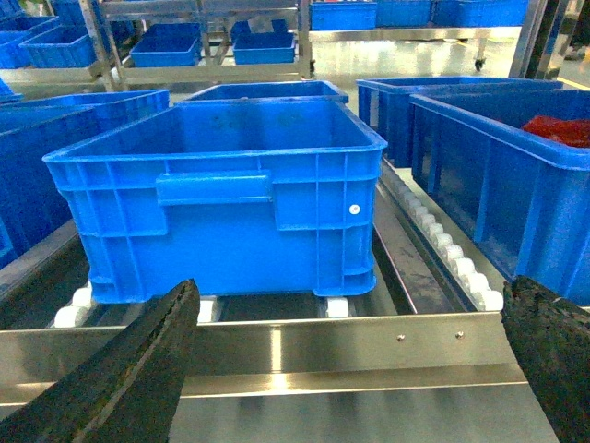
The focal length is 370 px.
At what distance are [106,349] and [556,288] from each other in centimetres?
41.7

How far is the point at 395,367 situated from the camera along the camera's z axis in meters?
0.355

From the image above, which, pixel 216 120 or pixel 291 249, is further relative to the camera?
pixel 216 120

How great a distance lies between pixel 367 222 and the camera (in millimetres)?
369

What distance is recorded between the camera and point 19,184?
506 mm

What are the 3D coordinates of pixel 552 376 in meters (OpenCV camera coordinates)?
(0.057, 0.033, 0.083)

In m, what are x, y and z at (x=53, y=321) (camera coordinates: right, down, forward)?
(-0.282, 0.105, 0.418)

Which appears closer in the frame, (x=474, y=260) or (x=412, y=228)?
(x=474, y=260)

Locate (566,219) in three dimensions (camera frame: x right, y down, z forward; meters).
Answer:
(0.241, -0.010, 0.332)

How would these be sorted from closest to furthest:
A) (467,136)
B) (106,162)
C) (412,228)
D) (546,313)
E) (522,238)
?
1. (546,313)
2. (106,162)
3. (522,238)
4. (467,136)
5. (412,228)

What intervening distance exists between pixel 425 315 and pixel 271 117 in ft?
1.701

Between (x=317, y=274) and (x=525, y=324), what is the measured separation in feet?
0.957

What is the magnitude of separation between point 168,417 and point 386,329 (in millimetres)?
284

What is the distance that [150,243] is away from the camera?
361 millimetres

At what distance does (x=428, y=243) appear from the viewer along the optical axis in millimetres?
563

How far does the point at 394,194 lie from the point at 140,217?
522 millimetres

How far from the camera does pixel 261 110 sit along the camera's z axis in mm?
724

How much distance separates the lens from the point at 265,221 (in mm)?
350

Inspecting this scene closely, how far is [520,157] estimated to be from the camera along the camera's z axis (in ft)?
1.233

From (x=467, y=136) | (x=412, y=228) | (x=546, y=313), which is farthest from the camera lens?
(x=412, y=228)

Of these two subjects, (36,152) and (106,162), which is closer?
(106,162)

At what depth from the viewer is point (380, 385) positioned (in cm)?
36.1

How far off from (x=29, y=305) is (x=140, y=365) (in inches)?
18.77
